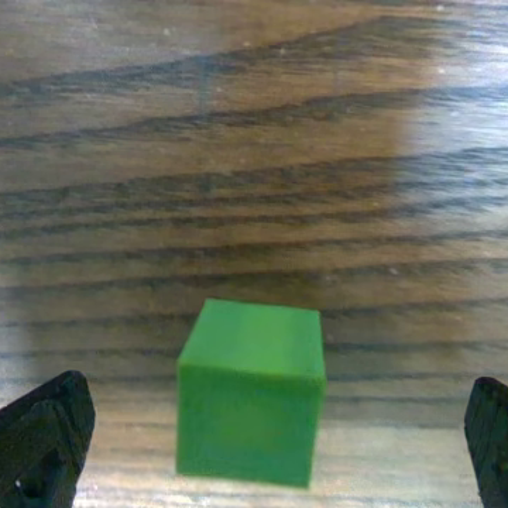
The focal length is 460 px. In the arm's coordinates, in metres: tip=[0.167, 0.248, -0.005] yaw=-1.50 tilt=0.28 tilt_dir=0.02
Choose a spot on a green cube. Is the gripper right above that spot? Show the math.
Green cube: at (249, 391)
Where the gripper would land: (280, 395)
Error right in the picture ≈ -0.005 m
Error up in the picture ≈ 0.010 m
Picture right, in the arm's axes = (cos(yaw), sin(yaw)) = (cos(-1.50), sin(-1.50)) = (0.071, -0.997)
Picture up, in the arm's axes = (-sin(yaw), cos(yaw)) = (0.997, 0.071)
Move = error right × picture right + error up × picture up = -0.005 × (0.071, -0.997) + 0.010 × (0.997, 0.071) = (0.010, 0.006) m
Target = tip + move = (0.167, 0.248) + (0.010, 0.006) = (0.177, 0.254) m
Length of the move = √(0.010² + 0.006²) = 0.012 m
Lined up (within 0.02 m)? 0.012 < 0.02, so yes
